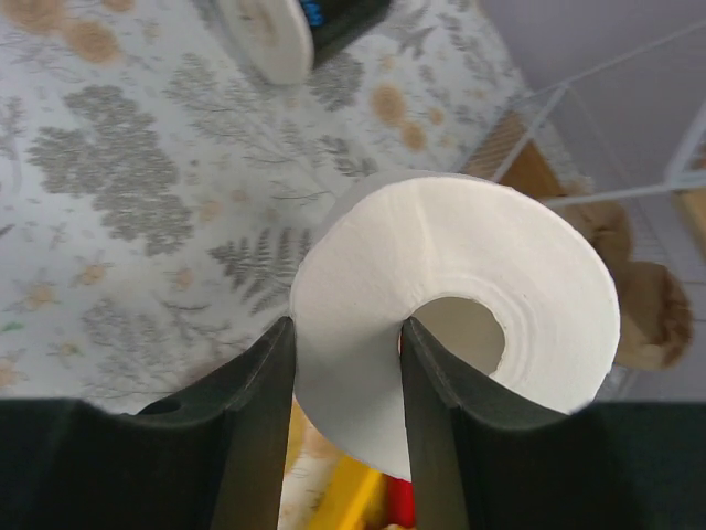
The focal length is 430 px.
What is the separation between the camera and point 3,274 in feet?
0.94

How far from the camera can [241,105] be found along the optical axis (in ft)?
1.18

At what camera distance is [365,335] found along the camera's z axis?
0.14 m

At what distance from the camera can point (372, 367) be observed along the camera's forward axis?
0.462 feet

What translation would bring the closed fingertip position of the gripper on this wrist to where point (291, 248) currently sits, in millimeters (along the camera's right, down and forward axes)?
(-53, -37, 232)

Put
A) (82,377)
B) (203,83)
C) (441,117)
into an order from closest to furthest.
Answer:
(82,377)
(203,83)
(441,117)

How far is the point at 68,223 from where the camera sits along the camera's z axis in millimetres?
304

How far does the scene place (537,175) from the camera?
0.51 metres

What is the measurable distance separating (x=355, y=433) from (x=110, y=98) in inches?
12.00

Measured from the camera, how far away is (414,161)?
44.0 cm

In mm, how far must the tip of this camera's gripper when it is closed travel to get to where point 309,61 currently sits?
235

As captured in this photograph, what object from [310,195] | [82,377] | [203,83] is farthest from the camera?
[310,195]

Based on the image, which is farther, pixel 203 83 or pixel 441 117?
pixel 441 117

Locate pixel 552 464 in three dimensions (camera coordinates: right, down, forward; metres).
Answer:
(0.019, 0.019, 0.042)

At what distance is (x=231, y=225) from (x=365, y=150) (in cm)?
14.8

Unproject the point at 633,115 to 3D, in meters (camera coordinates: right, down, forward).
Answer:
(0.315, -0.173, 0.481)

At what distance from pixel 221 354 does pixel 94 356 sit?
3.57 inches

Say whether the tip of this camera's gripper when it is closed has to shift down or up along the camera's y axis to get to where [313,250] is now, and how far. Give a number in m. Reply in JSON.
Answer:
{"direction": "up", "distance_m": 0.025}

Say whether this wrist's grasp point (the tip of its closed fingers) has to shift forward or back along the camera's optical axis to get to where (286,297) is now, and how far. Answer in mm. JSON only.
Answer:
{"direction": "forward", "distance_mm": 230}

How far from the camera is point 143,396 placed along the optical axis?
32.8cm

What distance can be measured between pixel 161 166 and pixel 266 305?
5.43 inches

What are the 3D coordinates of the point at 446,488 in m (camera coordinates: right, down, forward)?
(0.016, 0.037, 0.073)

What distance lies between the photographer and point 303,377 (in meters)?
0.14

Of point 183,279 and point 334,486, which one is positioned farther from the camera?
point 334,486

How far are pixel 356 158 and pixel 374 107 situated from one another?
0.06 m

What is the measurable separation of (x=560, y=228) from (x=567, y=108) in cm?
47.9

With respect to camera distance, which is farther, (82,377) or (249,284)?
(249,284)
